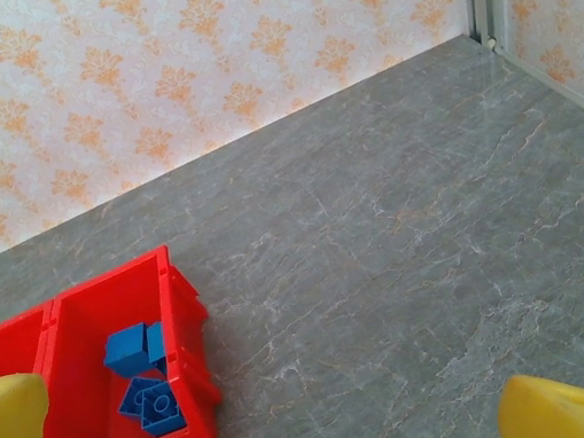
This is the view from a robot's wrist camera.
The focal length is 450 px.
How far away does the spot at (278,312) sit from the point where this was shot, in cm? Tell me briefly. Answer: Looking through the camera, the spot at (278,312) is about 41.0 centimetres away.
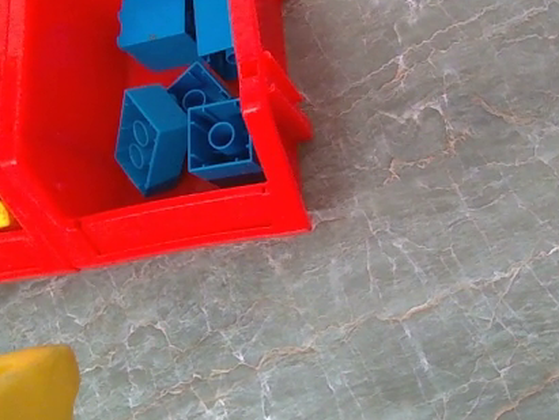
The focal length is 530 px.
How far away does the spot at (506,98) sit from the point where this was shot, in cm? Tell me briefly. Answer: Looking through the camera, the spot at (506,98) is about 24.6 centimetres away.
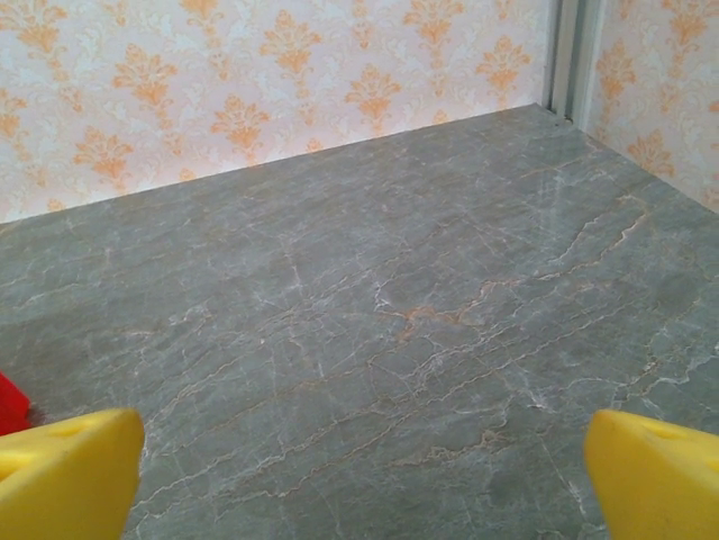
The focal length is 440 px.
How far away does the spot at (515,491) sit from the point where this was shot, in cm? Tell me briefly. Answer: Looking through the camera, the spot at (515,491) is about 16.9 centimetres away.
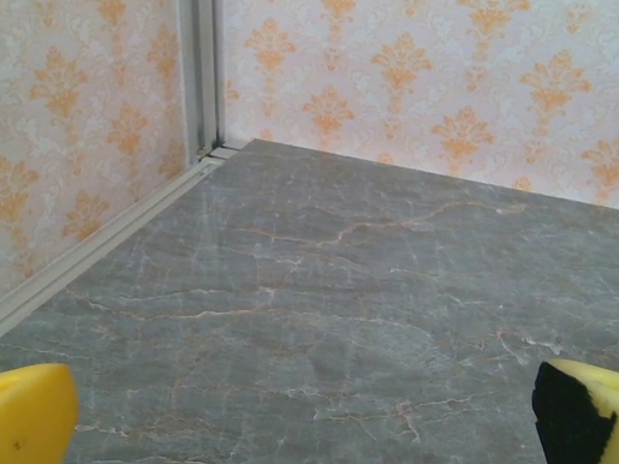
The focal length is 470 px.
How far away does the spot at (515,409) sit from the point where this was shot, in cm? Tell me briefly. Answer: Looking through the camera, the spot at (515,409) is about 24.7 centimetres away.
